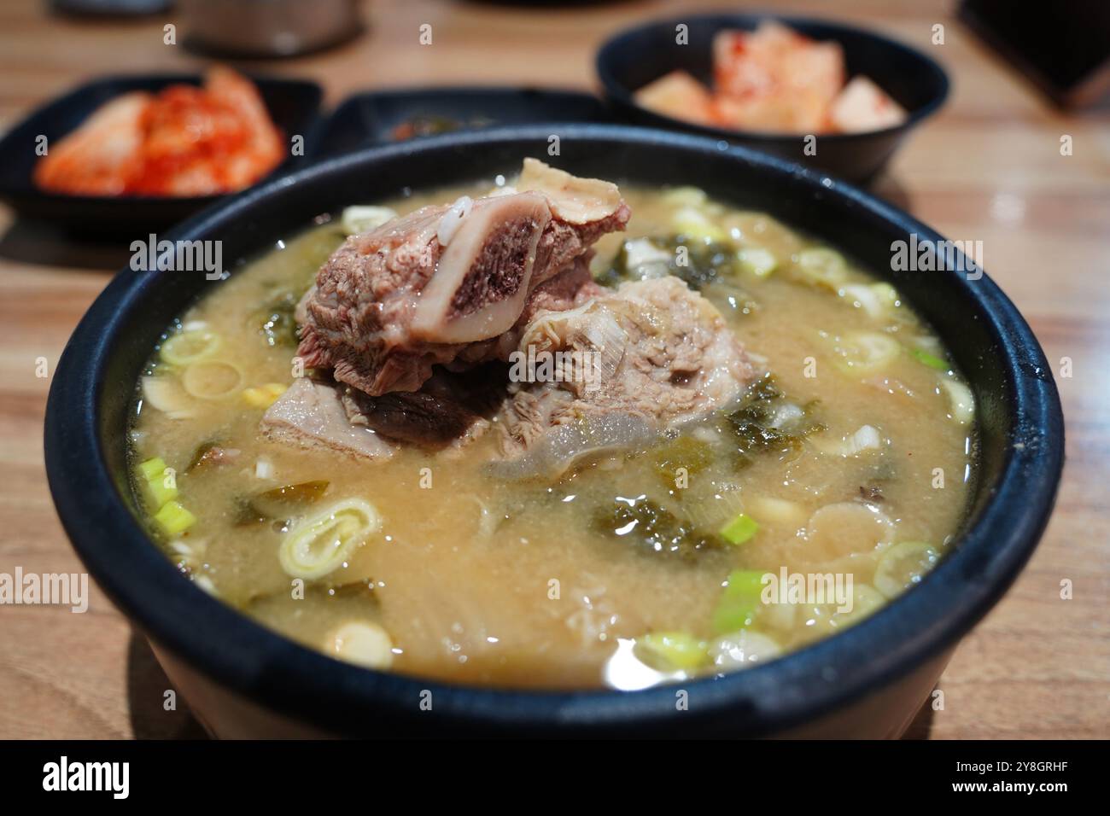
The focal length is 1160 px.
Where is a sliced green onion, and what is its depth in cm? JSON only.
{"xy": [328, 539], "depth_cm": 19.4}
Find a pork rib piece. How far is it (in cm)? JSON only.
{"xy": [447, 276], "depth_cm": 19.4}
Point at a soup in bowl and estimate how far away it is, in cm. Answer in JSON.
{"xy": [561, 445], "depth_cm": 20.3}
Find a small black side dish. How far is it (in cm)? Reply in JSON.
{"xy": [698, 60], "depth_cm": 43.8}
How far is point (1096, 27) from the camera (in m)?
0.43
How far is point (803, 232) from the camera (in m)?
0.26
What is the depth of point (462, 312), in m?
0.20
